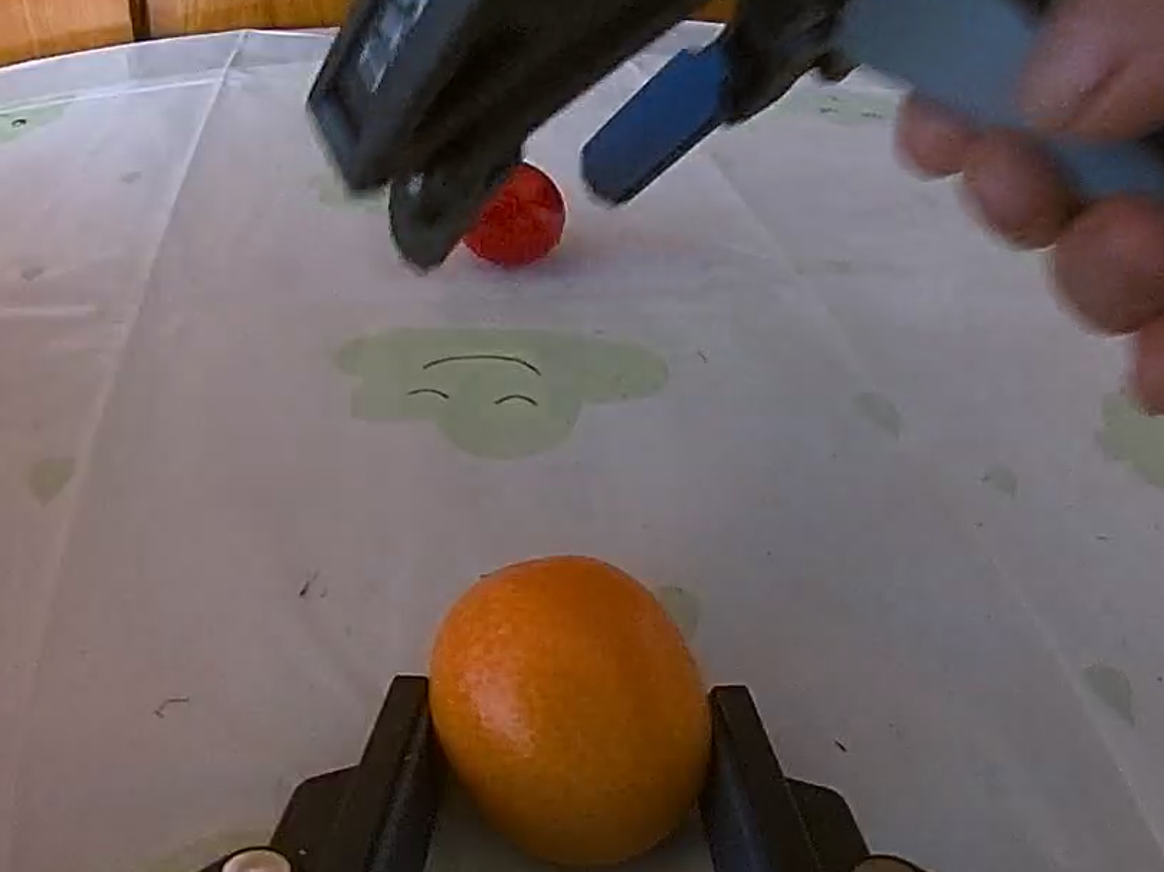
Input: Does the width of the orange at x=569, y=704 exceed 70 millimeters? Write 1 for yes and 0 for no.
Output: 0
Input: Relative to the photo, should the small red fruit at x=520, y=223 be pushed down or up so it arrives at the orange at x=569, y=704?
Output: down
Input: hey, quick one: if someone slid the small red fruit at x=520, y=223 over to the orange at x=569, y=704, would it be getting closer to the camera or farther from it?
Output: closer
